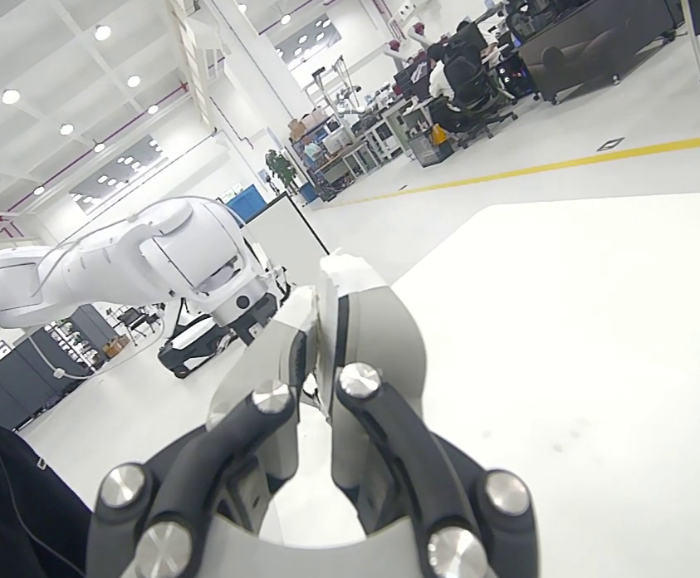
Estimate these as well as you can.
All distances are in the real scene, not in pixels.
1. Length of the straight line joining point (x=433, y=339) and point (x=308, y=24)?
25.6 feet
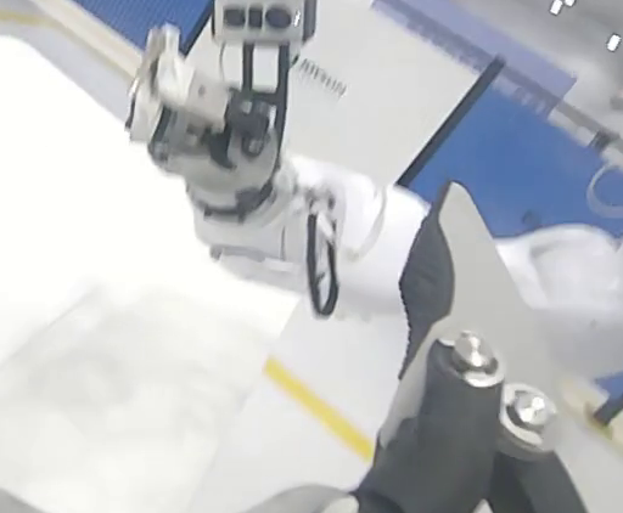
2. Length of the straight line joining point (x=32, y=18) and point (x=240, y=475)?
8.9 feet
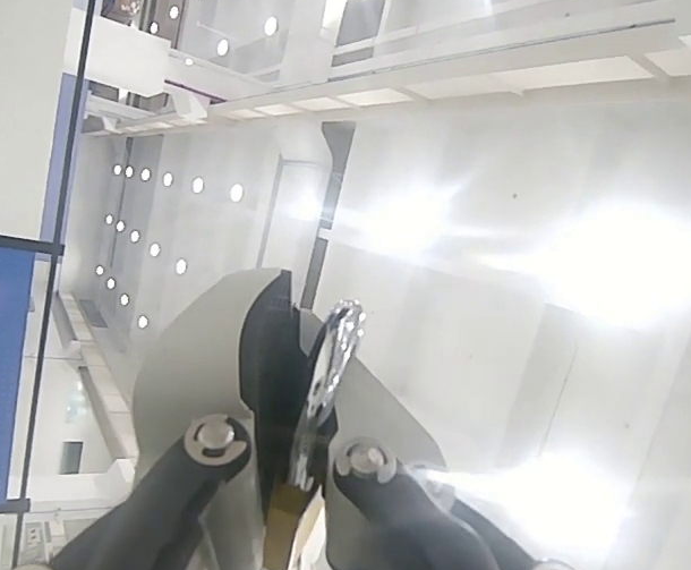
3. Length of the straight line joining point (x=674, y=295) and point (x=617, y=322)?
1.8 feet
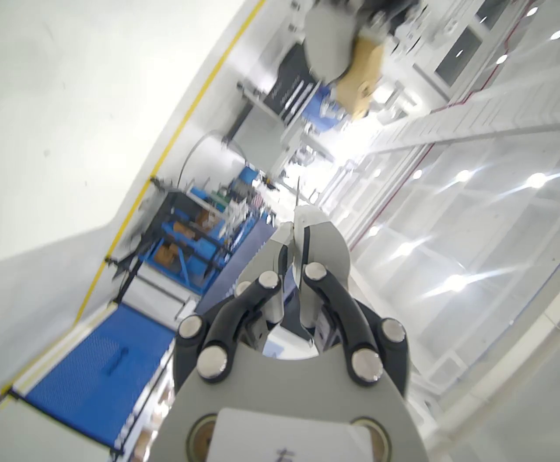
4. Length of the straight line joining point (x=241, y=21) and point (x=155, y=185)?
5.1 feet
